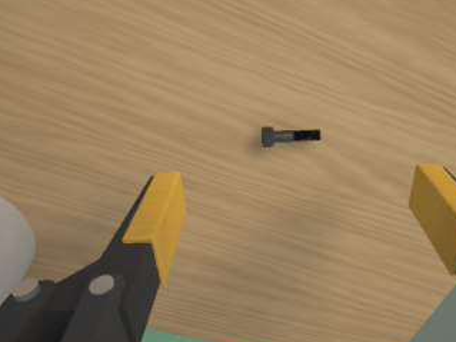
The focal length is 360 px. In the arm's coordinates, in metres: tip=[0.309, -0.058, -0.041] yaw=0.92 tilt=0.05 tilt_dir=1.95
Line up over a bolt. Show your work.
Bolt: at (288, 135)
Where the gripper would land: (287, 143)
Offset right in the image ≈ -0.001 m
Offset up in the image ≈ 0.006 m
Image right, in the arm's axes = (cos(yaw), sin(yaw)) = (cos(0.92), sin(0.92)) = (0.606, 0.796)
Image up, in the arm's axes = (-sin(yaw), cos(yaw)) = (-0.796, 0.606)
Move = offset right × image right + offset up × image up = -0.001 × (0.606, 0.796) + 0.006 × (-0.796, 0.606) = (-0.005, 0.003) m
Target = tip + move = (0.309, -0.058) + (-0.005, 0.003) = (0.304, -0.055) m
Length of the move = √((-0.005)² + 0.003²) = 0.006 m
Lined up already (within 0.02 m)? 0.006 < 0.02, so yes
